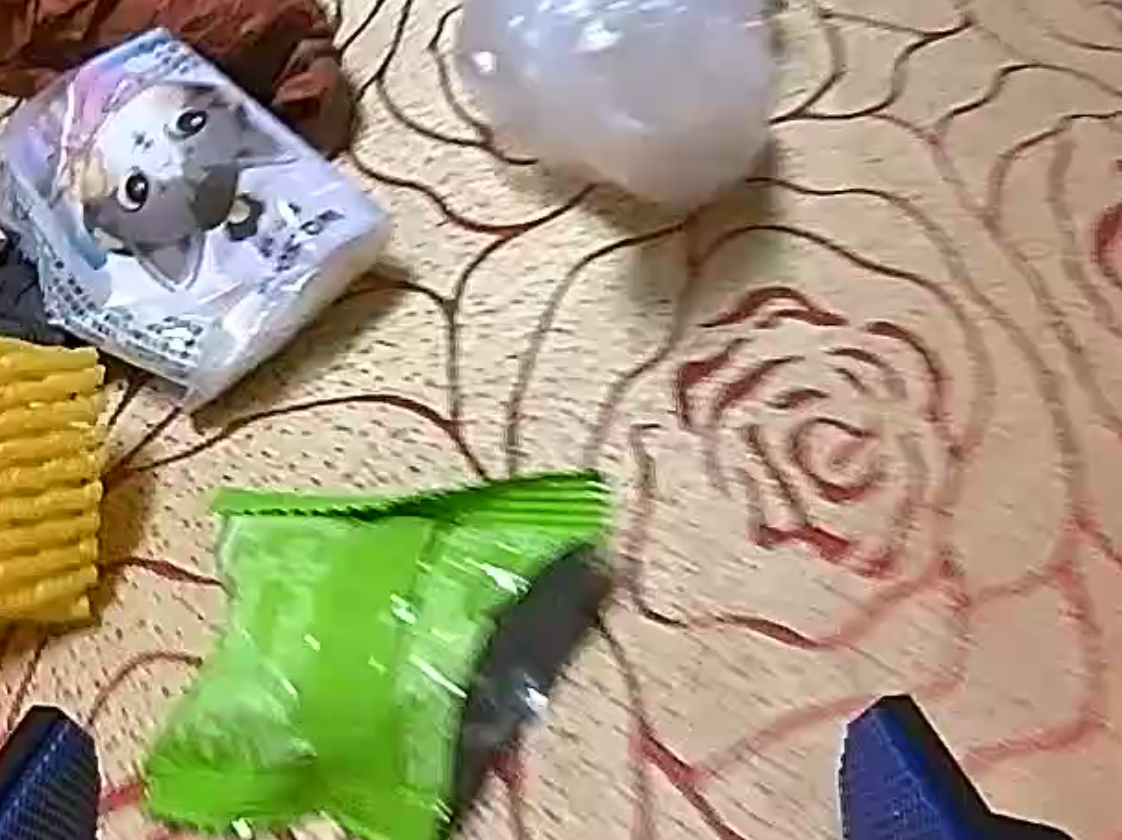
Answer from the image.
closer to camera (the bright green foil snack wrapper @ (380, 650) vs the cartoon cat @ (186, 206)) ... the bright green foil snack wrapper
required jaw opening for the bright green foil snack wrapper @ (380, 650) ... 2 inches
